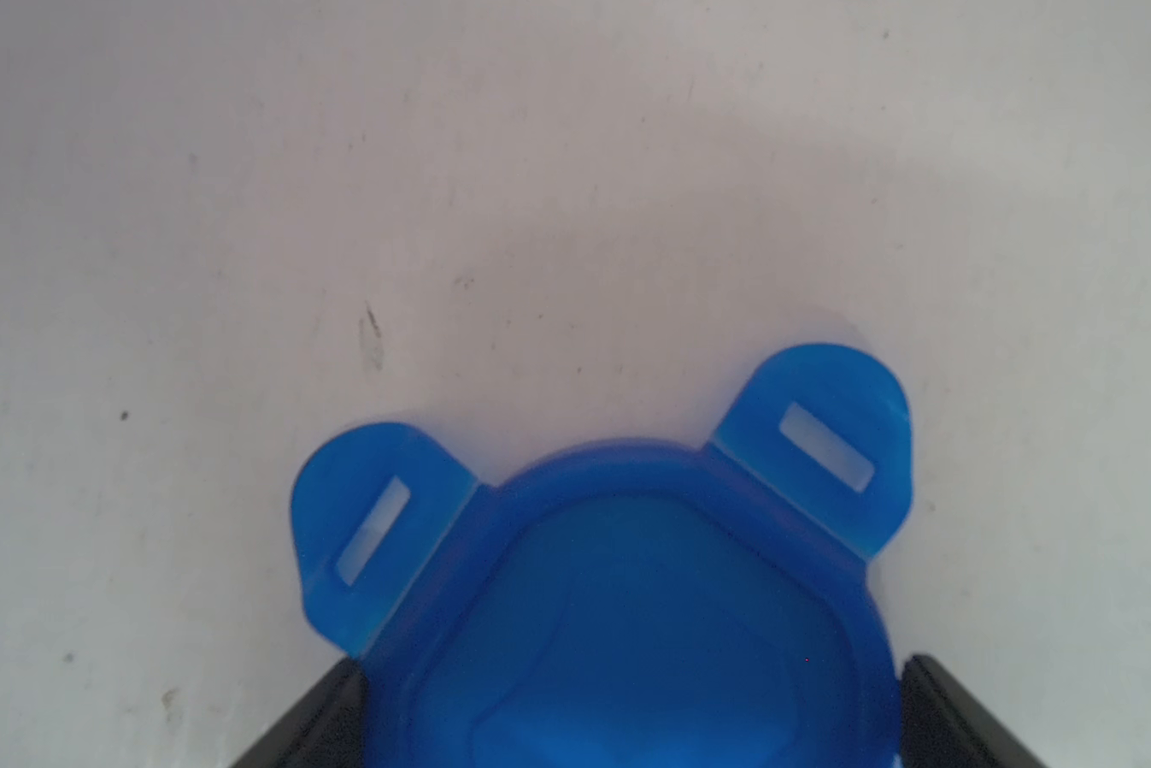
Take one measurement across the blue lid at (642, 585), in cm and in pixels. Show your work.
True span ≈ 8.9 cm
Opposite edges: (302, 585), (865, 585)
Apparent span = 865 - 302 = 563 px
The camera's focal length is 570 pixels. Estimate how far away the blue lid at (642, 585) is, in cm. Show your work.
Depth = focal length * true span / apparent span = 570 * 8.9 / 563 = 9.0 cm
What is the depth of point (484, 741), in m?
0.083
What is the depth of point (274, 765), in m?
0.067
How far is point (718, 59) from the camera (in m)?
0.101
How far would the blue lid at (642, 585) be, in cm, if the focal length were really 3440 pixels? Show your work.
Depth = focal length * true span / apparent span = 3440 * 8.9 / 563 = 54.4 cm
